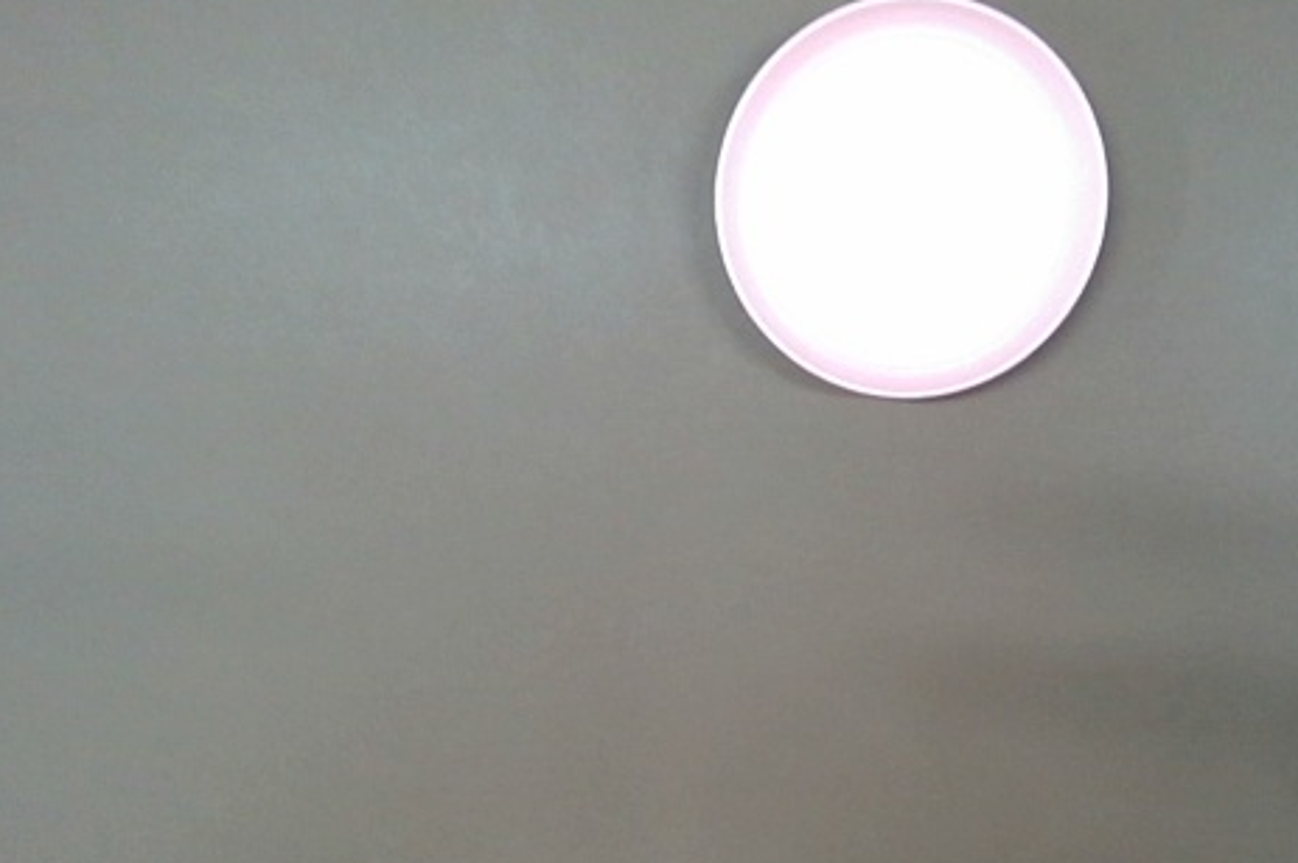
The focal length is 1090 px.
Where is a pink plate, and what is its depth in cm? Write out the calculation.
Position in the image: (912, 175)
Edges: (716, 196), (1105, 196)
Size in pixels = 1105 - 716 = 389 px
Real size ≈ 19.9 cm
Distance from the camera = focal length · real size / size in pixels = 1090 · 19.9 / 389 = 55.8 cm
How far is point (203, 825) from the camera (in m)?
0.667
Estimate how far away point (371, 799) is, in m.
0.657
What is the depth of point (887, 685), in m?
0.626
